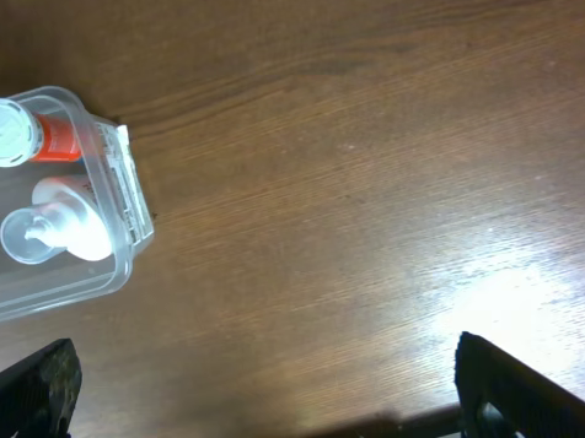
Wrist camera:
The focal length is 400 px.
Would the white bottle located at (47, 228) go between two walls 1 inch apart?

no

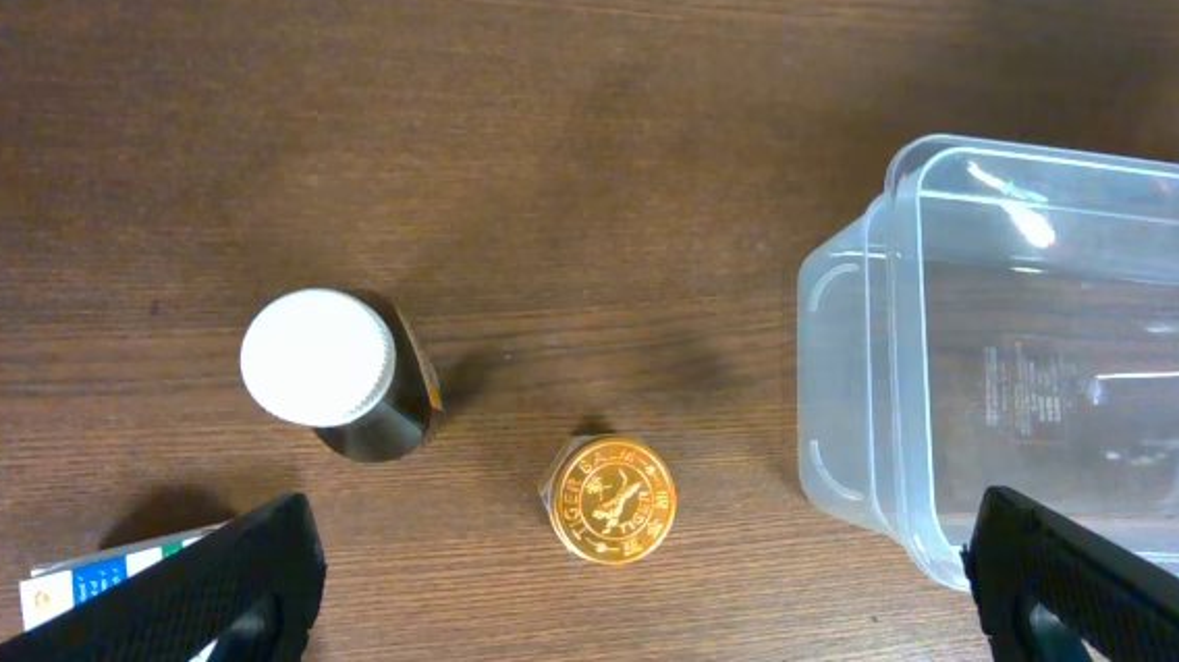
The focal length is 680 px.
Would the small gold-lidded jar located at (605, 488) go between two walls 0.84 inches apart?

no

